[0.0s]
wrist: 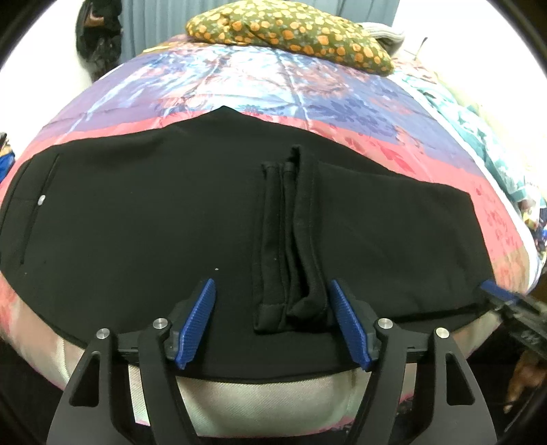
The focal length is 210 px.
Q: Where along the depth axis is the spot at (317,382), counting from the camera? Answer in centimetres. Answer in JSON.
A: {"value_cm": 10.0}
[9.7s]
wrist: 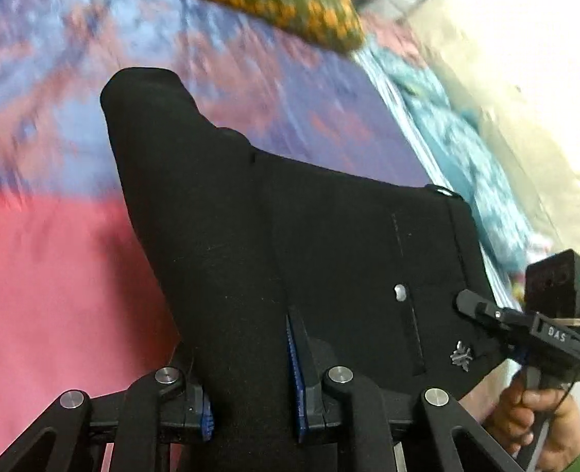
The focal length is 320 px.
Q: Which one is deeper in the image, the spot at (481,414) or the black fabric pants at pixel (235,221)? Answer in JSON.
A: {"value": "spot at (481,414)"}
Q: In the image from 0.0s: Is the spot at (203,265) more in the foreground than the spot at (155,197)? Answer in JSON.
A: {"value": true}
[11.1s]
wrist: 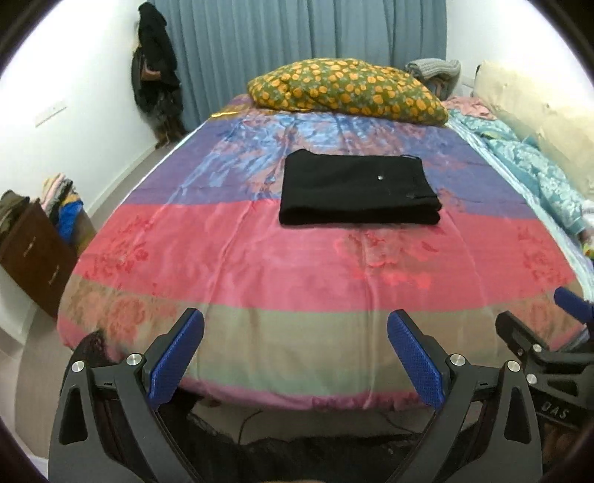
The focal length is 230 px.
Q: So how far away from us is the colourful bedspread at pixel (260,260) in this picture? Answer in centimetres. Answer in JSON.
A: {"value_cm": 34.0}
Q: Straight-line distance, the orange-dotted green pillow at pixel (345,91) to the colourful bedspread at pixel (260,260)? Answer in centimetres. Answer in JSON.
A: {"value_cm": 90.4}
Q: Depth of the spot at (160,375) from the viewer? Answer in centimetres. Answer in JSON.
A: {"value_cm": 6.1}
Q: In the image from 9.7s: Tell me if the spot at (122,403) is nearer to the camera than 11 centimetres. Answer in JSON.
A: {"value": true}
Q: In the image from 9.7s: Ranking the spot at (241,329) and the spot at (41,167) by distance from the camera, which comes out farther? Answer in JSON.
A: {"value": "spot at (41,167)"}
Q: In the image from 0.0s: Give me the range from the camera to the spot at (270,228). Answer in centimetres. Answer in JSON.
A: {"value_cm": 13.1}
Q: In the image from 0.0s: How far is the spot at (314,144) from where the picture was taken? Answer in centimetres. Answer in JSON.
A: {"value_cm": 19.7}
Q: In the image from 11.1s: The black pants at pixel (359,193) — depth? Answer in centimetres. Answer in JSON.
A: {"value_cm": 38.3}
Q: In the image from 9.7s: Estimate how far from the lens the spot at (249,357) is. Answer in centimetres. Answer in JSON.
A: {"value_cm": 8.0}
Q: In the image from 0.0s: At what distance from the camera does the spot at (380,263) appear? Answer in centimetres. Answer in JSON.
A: {"value_cm": 13.2}
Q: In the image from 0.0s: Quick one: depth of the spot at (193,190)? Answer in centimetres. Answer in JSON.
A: {"value_cm": 14.9}
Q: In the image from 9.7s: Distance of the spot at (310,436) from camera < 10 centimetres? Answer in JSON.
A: {"value": true}
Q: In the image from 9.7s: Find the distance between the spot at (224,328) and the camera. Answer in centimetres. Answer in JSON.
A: {"value_cm": 8.2}
